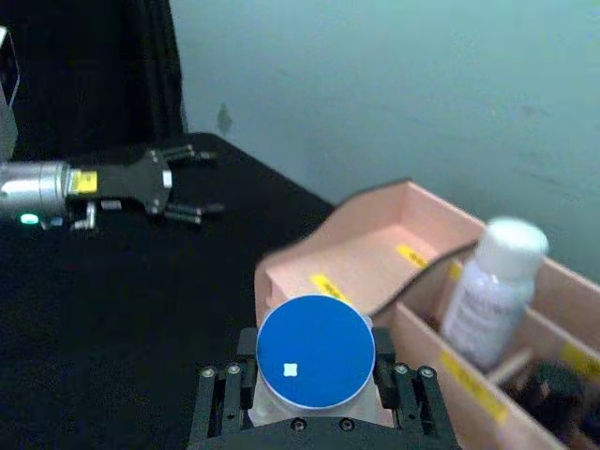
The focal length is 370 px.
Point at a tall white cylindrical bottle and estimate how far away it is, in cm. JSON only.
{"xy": [494, 291], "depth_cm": 22.7}
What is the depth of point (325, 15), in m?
0.504
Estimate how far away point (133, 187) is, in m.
0.371
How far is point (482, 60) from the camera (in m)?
0.365
